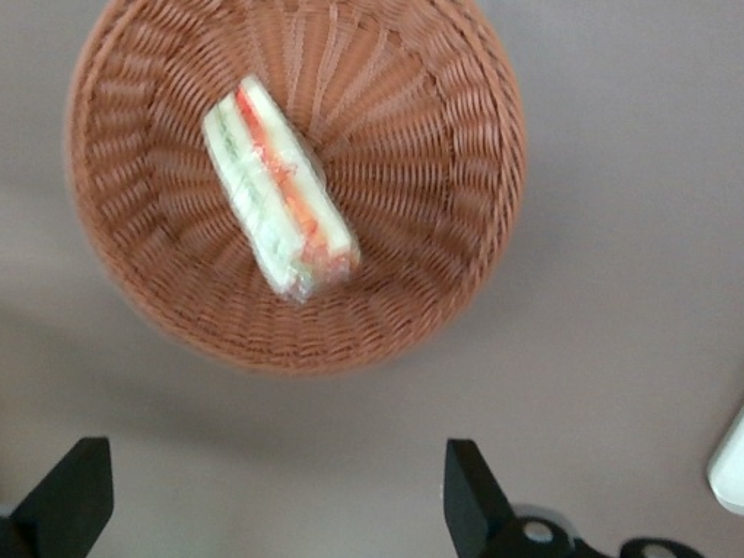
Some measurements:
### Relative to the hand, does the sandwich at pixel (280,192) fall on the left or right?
left

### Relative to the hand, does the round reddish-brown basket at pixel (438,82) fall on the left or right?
right

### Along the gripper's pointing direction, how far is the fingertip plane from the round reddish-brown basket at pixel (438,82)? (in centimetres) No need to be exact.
24

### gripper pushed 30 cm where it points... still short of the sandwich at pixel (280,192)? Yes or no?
no

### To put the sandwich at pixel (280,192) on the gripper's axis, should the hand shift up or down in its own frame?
up

